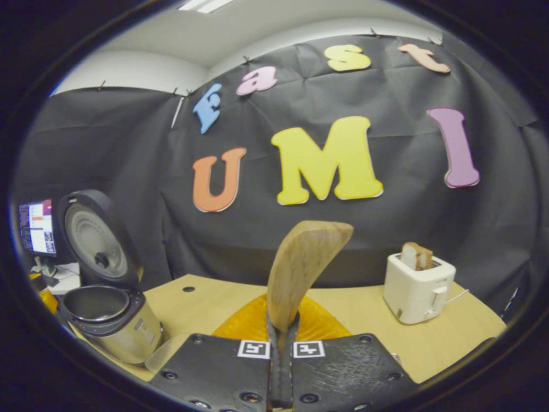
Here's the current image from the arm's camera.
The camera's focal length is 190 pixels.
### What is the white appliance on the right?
It is a toaster with slices of bread sticking out of the top.

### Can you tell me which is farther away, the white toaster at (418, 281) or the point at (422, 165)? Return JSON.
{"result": "point at (422, 165)"}

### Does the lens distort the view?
Yes, it is a wide fisheye view with dark, rounded edges.

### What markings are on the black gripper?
It has small black-and-white square markers on it.

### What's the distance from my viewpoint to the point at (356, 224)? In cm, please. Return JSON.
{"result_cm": 56.3}

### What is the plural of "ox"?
Oxen

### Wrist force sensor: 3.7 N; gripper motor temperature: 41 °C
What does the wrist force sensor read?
3.7 N

